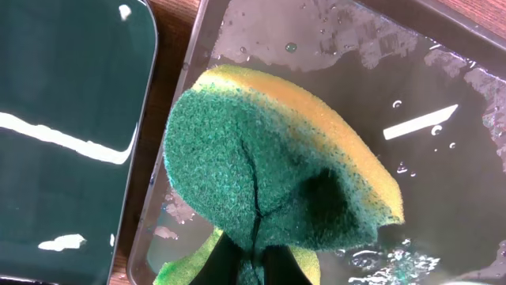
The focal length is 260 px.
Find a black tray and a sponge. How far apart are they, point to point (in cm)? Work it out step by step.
Black tray: at (72, 119), depth ≈ 16.7 cm
Sponge: at (269, 174), depth ≈ 7.3 cm
Gap across the image ≈ 12.5 cm
Depth gap = 16.7 - 7.3 = 9.4 cm
Total distance = sqrt(gap across the image^2 + depth gap^2) = sqrt(12.5^2 + 9.4^2) = 15.6 cm
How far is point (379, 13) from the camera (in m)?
0.152
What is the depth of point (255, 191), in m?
0.075
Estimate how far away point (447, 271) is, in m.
0.272
